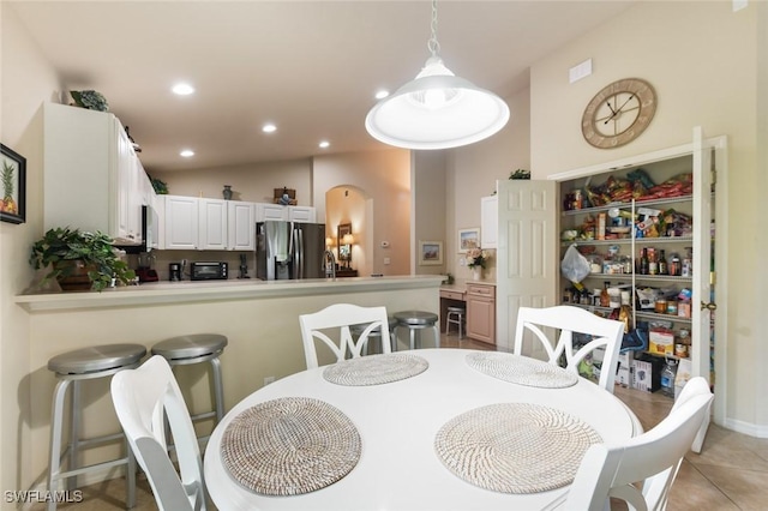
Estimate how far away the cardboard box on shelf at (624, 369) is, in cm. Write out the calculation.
Opposite edges: (625, 351), (623, 386)
Actual size ≈ 33.1 cm
Size in pixels = √((625 − 623)² + (386 − 351)²) = 35 px
Focal length ≈ 340 px
Depth = focal length × actual size / size in pixels = 340 × 33.1 / 35 = 321.5 cm
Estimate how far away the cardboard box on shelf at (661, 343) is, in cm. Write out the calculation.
Opposite edges: (648, 342), (674, 342)
Actual size ≈ 22.9 cm
Size in pixels = 674 − 648 = 26 px
Depth = focal length × actual size / size in pixels = 340 × 22.9 / 26 = 299.5 cm
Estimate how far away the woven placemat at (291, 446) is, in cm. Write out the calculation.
Opposite edges: (220, 446), (361, 446)
Actual size ≈ 35.4 cm
Size in pixels = 361 − 220 = 141 px
Depth = focal length × actual size / size in pixels = 340 × 35.4 / 141 = 85.4 cm
